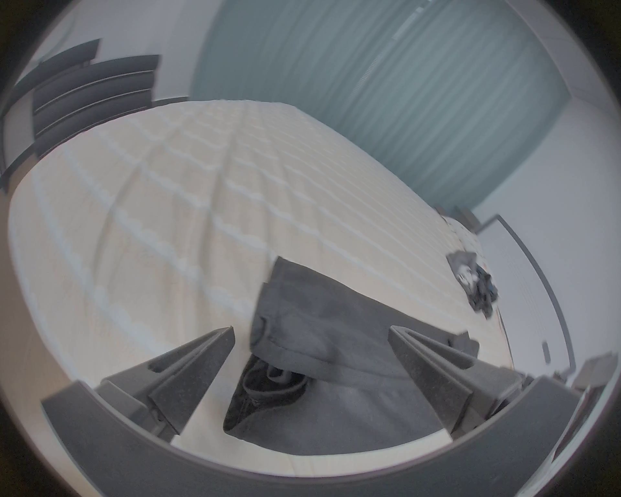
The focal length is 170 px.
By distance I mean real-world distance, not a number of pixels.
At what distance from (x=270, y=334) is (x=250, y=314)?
0.029 meters

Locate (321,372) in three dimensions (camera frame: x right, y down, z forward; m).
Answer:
(0.011, 0.117, 0.134)

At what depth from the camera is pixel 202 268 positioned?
15.0 cm

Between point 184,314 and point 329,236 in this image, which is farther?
point 329,236

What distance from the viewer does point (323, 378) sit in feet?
0.436

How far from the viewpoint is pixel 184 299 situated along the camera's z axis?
0.125m

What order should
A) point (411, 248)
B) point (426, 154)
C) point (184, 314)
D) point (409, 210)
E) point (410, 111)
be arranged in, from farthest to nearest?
point (426, 154) > point (410, 111) > point (409, 210) > point (411, 248) > point (184, 314)

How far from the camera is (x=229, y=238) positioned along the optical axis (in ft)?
0.617

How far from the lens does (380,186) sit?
660 millimetres

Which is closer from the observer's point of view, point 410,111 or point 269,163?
point 269,163

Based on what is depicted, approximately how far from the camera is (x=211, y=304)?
0.447 feet

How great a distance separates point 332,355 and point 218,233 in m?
0.184

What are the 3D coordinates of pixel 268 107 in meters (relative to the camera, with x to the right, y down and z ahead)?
(-0.206, -0.706, 0.674)

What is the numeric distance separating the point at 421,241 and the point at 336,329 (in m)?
0.537

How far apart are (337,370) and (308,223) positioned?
21.1 cm

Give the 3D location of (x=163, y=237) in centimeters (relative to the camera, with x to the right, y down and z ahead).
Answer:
(-15.4, -1.1, 14.2)

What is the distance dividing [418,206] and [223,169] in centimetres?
103.3

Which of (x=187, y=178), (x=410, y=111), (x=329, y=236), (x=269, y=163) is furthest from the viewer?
(x=410, y=111)

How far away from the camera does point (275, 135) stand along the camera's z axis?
449 mm

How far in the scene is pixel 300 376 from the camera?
127 mm

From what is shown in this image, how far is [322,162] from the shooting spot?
0.477 meters

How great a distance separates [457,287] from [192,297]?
77.8 cm
